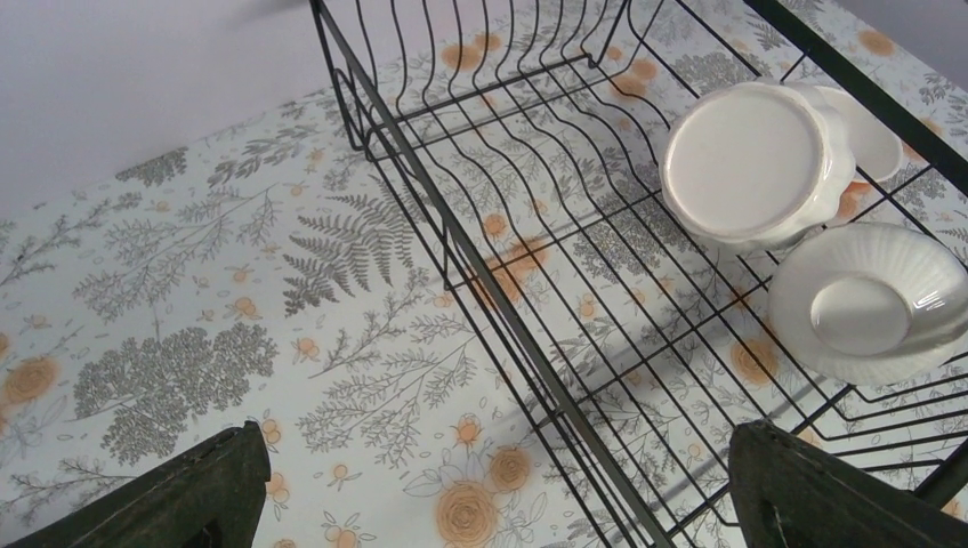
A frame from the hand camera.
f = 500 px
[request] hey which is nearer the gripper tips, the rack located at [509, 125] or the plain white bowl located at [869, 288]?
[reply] plain white bowl
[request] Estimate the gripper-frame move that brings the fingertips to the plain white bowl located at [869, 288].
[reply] right by 23.8 cm, down by 6.8 cm, forward by 20.8 cm
